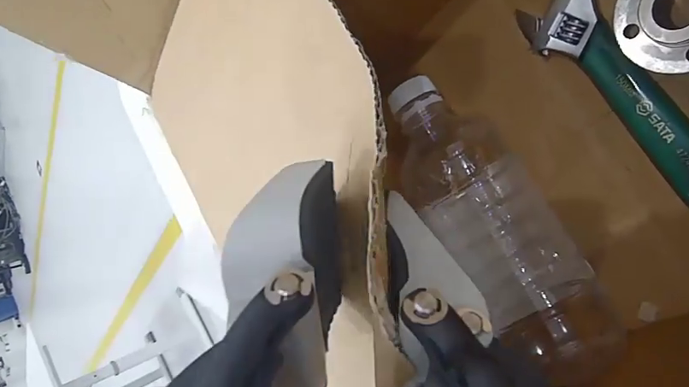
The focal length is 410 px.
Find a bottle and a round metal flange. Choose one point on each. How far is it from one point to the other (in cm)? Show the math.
Bottle: pixel (552, 318), depth ≈ 20.9 cm
Round metal flange: pixel (659, 45), depth ≈ 18.4 cm
Gap across the image ≈ 13.9 cm
Depth gap = 20.9 - 18.4 = 2.5 cm
Straight-line distance = √(gap across the image² + depth gap²) = √(13.9² + 2.5²) = 14.1 cm
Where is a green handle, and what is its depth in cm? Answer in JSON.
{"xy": [674, 145], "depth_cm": 19.0}
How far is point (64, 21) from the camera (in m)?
0.176
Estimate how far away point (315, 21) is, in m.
0.121
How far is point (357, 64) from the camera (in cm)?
11.4
